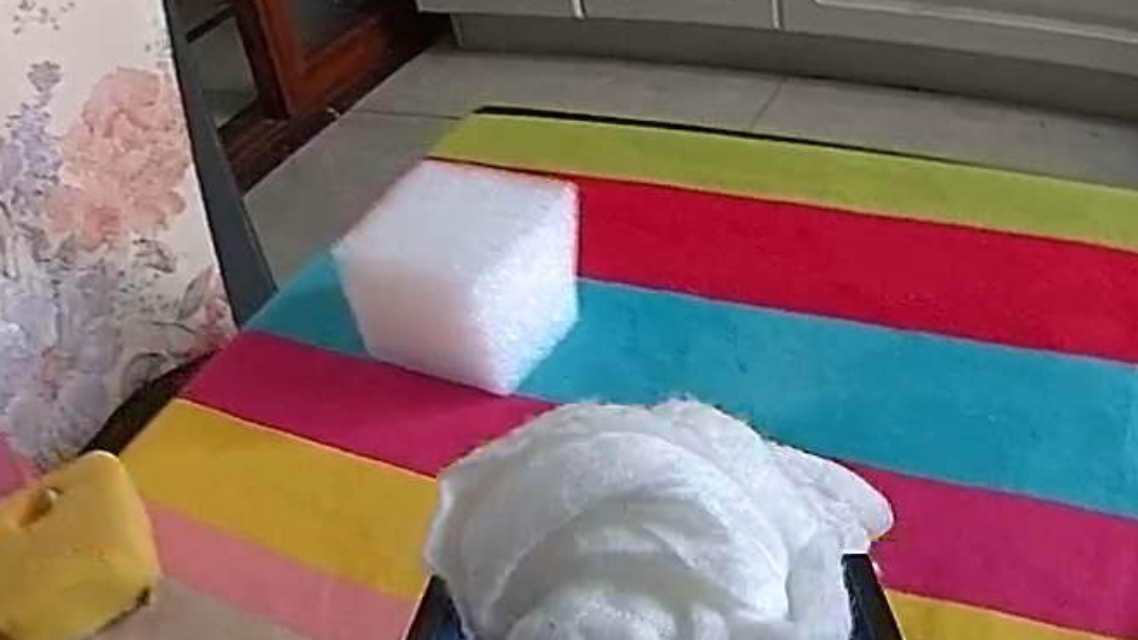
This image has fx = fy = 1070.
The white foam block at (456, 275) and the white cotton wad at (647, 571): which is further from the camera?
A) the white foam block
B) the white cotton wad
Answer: A) the white foam block
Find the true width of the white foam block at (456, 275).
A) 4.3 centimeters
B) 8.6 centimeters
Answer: B) 8.6 centimeters
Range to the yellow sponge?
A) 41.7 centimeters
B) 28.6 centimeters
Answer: B) 28.6 centimeters
